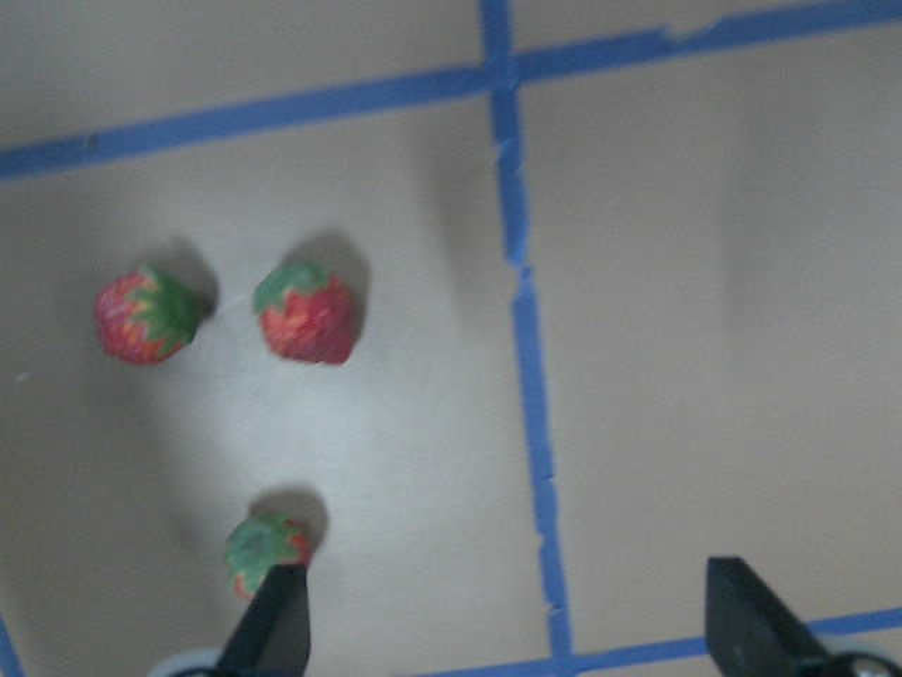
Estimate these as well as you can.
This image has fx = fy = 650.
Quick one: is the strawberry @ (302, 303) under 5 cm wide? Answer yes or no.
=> Yes.
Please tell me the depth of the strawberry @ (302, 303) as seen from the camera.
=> 21.0 cm.
